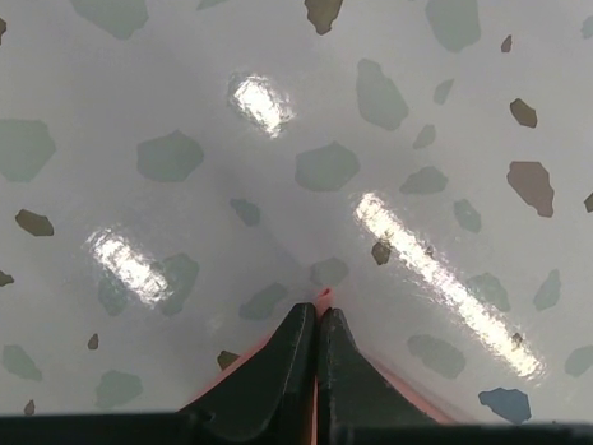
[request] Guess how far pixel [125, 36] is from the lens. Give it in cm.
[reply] The camera is 14.4 cm from pixel [125, 36].
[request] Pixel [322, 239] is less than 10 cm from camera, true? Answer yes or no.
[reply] No.
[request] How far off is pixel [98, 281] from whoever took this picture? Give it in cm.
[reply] Pixel [98, 281] sits about 15.3 cm away.
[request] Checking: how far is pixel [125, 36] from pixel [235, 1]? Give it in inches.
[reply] About 1.3 in apart.
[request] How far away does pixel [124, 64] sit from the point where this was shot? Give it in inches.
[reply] Roughly 5.7 in from the viewpoint.
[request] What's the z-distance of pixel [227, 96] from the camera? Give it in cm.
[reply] About 14.6 cm.
